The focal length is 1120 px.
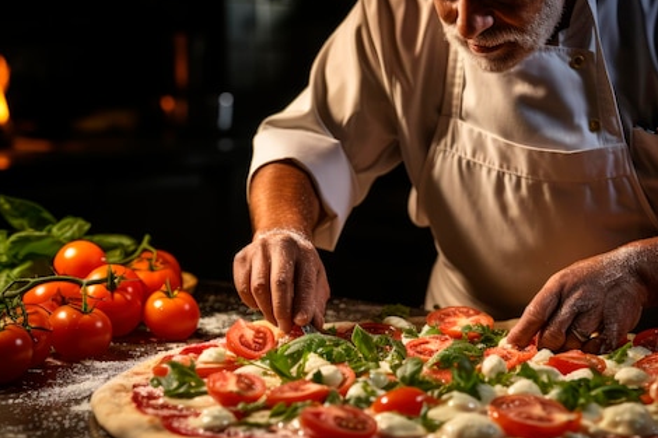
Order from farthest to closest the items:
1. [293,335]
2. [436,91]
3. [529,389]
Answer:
[436,91] > [293,335] > [529,389]

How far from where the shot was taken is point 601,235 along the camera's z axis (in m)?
2.42

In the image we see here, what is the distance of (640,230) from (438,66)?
587 mm

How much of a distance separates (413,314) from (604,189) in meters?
0.50

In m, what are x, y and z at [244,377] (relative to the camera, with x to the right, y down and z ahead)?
(-0.14, 0.25, 1.79)

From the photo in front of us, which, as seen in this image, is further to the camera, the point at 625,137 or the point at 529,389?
the point at 625,137

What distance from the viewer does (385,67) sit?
8.50 ft

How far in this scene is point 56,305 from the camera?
86.3 inches

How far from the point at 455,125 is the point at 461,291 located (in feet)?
1.38

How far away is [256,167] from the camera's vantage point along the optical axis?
2.53 m

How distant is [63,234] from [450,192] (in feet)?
2.88

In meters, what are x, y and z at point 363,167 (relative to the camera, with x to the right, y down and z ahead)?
(0.08, -0.13, 2.70)

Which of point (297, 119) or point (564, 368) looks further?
point (297, 119)

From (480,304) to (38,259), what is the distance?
3.36 ft

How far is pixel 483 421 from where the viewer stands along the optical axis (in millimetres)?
1577

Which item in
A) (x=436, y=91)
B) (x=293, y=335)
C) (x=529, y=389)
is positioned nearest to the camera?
(x=529, y=389)

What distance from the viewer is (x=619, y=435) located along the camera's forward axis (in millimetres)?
1609

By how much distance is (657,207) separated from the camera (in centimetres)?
240

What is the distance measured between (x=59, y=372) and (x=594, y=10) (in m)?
1.31

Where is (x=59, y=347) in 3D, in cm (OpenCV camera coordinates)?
(-50, 24, 208)

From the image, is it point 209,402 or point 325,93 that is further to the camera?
point 325,93

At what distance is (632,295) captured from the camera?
2032mm

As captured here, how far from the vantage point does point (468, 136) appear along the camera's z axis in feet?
8.22
